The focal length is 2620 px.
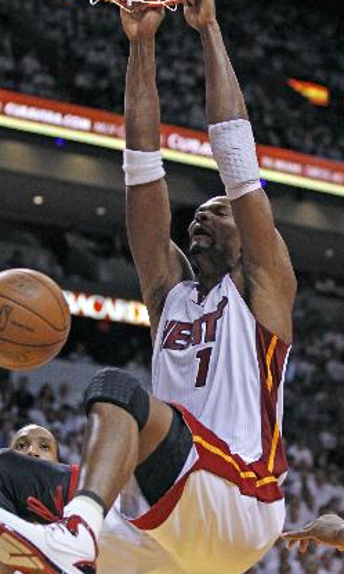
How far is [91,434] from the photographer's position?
7.86 metres

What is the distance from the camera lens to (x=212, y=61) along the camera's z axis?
32.7ft

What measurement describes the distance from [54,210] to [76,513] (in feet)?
107

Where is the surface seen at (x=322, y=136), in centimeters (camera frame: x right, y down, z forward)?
(231, -231, 4022)

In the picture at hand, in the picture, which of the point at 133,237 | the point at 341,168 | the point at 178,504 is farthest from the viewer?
the point at 341,168

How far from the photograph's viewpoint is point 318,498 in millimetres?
32583

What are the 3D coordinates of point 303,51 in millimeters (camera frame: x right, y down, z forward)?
(2251, -4028, 44951)

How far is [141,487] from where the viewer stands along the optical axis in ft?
28.1

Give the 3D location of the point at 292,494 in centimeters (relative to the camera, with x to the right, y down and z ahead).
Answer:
(146, 252, 3185)

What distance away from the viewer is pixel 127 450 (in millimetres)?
7889

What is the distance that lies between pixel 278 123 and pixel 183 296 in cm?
2957

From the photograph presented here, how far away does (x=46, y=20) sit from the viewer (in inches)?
1507

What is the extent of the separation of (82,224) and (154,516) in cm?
3262

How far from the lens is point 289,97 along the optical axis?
135ft

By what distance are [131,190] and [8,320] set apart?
4.50 ft

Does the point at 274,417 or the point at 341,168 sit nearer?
the point at 274,417

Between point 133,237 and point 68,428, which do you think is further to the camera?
point 68,428

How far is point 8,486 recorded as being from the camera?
8786mm

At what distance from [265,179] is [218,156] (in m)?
27.9

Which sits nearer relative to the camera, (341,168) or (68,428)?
(68,428)

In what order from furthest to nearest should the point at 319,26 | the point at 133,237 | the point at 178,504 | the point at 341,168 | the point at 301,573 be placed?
the point at 319,26
the point at 341,168
the point at 301,573
the point at 133,237
the point at 178,504

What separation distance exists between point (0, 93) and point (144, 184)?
2318 cm

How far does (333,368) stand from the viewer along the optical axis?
134 ft
